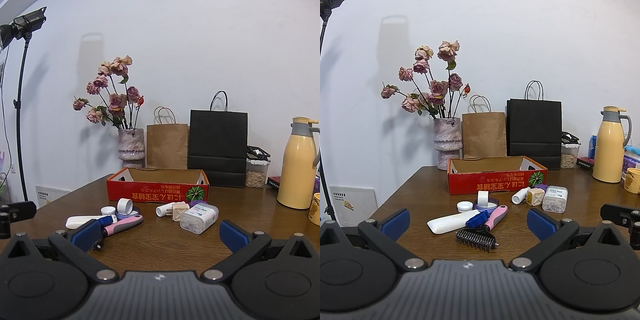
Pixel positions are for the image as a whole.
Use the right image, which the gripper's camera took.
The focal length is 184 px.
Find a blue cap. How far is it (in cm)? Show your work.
Position in the image: (477, 219)
Edges: (466, 227), (488, 213)
Apparent size = √((488 - 466)² + (227 - 213)²) = 26 px
Physical size ≈ 5.7 cm
Depth = focal length · physical size / apparent size = 184 · 5.7 / 26 = 40.3 cm
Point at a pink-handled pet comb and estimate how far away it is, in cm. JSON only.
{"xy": [485, 229], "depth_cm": 35.6}
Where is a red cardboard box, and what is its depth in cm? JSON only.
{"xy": [495, 186], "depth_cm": 58.1}
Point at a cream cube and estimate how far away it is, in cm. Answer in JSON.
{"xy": [535, 196], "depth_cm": 47.8}
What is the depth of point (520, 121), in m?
0.795
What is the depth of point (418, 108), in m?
0.753
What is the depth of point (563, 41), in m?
0.768
